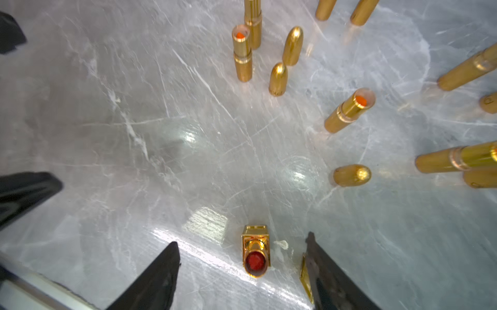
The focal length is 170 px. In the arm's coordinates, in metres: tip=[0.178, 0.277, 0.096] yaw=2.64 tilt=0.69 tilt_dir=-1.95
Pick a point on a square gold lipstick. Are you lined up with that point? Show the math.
Square gold lipstick: at (256, 252)
Where the gripper would land if it went straight down: (252, 224)
Offset right in the picture ≈ 0.006 m
Offset up in the picture ≈ -0.007 m
Picture right, in the arm's axes = (cos(yaw), sin(yaw)) = (cos(2.64), sin(2.64)) = (-0.877, 0.481)
Picture up, in the arm's axes = (-sin(yaw), cos(yaw)) = (-0.481, -0.877)
Move = offset right · picture right + offset up · picture up = 0.006 · (-0.877, 0.481) + (-0.007) · (-0.481, -0.877) = (-0.002, 0.009) m
Target = tip + move = (0.178, 0.277) + (-0.002, 0.009) = (0.176, 0.286) m
Distance to move = √((-0.002)² + 0.009²) = 0.009 m
Lined up (within 0.02 m)? 0.009 < 0.02, so yes
